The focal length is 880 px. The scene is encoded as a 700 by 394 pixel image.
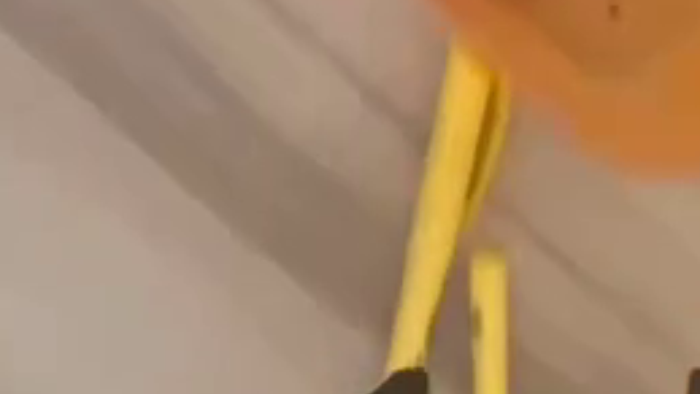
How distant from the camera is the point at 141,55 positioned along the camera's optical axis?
9.09 inches

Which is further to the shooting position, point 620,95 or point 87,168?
point 87,168

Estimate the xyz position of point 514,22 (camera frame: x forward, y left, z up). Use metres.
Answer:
(0.211, -0.040, 0.042)

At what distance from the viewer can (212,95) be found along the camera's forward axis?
22.9 centimetres

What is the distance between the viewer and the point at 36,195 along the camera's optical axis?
242 millimetres

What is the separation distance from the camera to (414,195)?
0.224 m

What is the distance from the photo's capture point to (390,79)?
0.724ft

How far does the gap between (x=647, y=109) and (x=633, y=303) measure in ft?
0.166

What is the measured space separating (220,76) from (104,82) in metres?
0.030

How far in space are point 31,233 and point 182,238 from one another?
40 mm

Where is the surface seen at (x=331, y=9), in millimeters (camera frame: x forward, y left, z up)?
(220, 4, 46)

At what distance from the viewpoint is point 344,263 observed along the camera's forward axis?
231mm

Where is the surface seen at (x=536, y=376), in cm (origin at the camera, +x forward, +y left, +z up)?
(22.7, -5.0, -4.8)

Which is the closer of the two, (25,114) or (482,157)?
(482,157)

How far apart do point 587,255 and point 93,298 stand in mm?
132

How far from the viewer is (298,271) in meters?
0.233

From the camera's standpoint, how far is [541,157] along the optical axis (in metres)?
0.216

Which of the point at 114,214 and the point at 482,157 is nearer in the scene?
the point at 482,157

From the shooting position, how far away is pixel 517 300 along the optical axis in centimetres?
22.4
